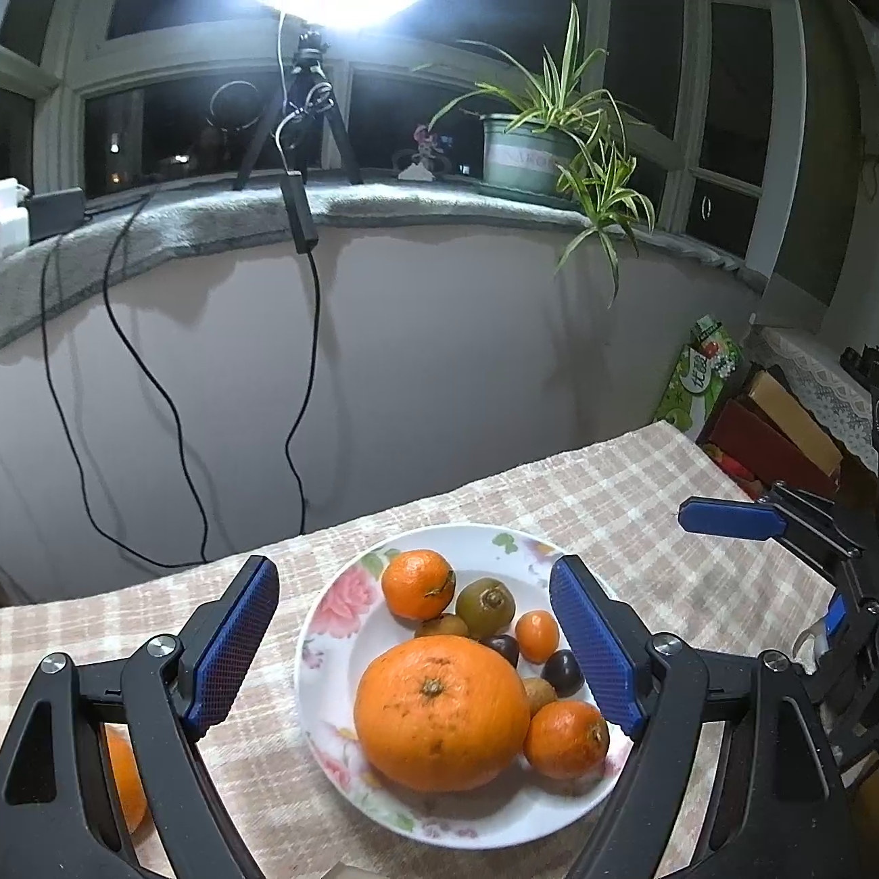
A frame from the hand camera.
**Question:** Does the orange at <416, 581> fail to be nearer the camera than the green packet at <694, 389>?
**Answer:** no

**Question:** Suppose a calibration error shifted a marker from the green packet at <694, 389> to the orange at <416, 581>. In which direction is the shift, right or left?
**Answer:** left

**Question:** In a top-to-bottom list of what's in the photo, would the orange at <416, 581> be placed after the green packet at <694, 389>?
**Answer:** yes

